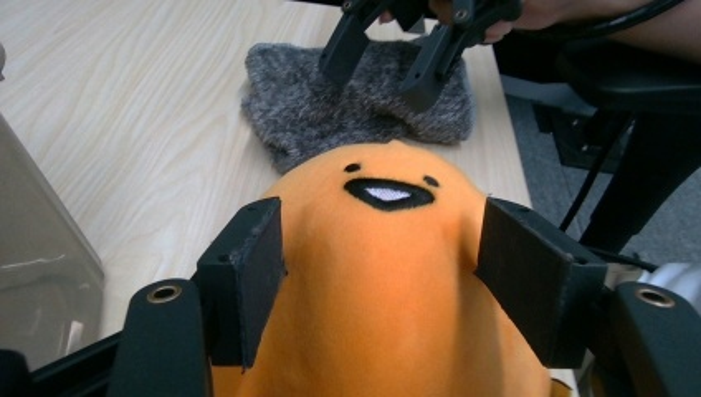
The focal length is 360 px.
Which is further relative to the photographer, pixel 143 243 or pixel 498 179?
pixel 498 179

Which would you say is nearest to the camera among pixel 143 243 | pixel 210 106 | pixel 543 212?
pixel 143 243

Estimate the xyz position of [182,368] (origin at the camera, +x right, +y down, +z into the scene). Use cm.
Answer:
(-2.3, 2.3, 4.8)

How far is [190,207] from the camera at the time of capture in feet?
0.753

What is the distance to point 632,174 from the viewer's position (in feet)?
1.357

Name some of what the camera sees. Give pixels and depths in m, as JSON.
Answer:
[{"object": "grey fuzzy cloth", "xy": [356, 103], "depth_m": 0.251}]

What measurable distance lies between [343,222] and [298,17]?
0.361 metres

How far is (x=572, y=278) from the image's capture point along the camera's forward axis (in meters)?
0.066

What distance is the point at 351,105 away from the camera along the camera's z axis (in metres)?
0.252

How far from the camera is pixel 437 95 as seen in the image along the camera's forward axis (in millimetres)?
187

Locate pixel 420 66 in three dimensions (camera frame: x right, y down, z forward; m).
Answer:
(0.034, -0.064, 0.174)

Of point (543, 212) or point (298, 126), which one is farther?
point (543, 212)

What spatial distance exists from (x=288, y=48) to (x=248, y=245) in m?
0.254

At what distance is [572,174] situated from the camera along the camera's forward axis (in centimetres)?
122.0

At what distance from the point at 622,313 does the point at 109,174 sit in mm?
278

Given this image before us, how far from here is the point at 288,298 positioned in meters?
0.086

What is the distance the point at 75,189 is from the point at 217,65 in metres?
0.161

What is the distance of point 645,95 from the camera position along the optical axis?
281 millimetres
